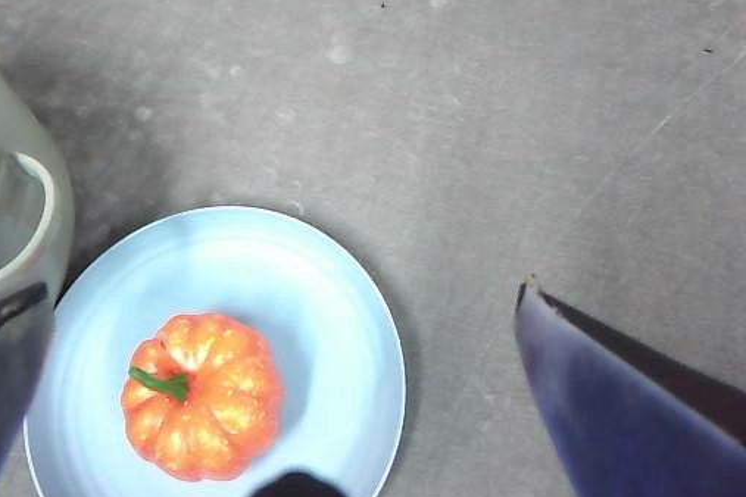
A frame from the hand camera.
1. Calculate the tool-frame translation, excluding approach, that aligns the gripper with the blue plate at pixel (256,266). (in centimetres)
1.8 centimetres to the left / 12.4 centimetres down
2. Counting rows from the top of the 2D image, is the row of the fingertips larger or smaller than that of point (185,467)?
Smaller
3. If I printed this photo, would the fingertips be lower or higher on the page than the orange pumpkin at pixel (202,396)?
Higher
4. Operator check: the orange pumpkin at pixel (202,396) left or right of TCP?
Left
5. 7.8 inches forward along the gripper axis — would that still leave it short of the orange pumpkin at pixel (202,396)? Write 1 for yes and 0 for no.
0
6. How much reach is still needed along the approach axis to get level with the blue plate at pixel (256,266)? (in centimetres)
23.5 centimetres
